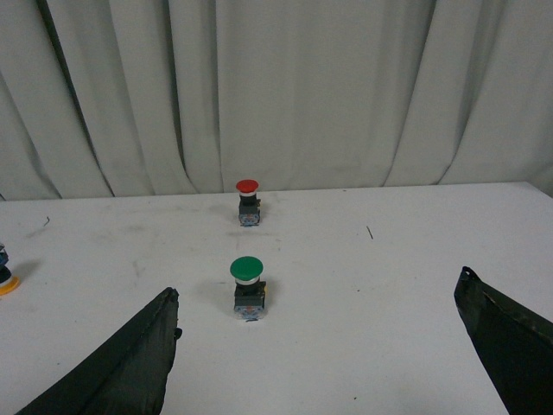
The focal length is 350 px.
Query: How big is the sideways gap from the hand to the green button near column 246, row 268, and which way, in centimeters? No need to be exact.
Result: left by 4
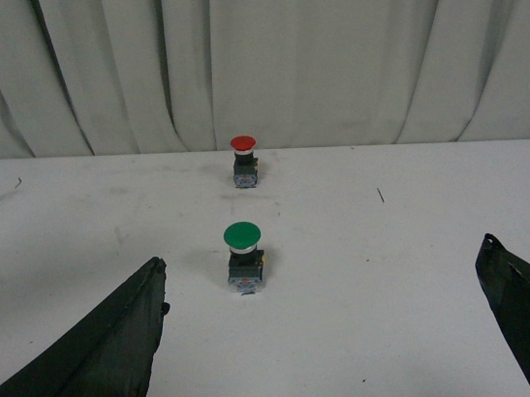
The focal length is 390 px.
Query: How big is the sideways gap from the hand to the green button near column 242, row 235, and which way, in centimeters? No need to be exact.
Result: left by 4
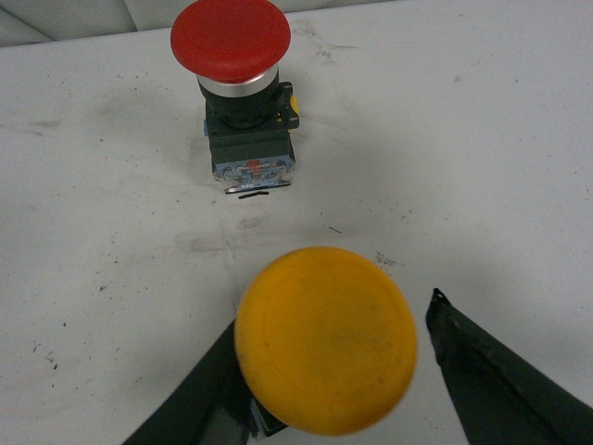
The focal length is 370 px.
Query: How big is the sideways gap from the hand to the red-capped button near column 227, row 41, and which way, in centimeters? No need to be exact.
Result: left by 3
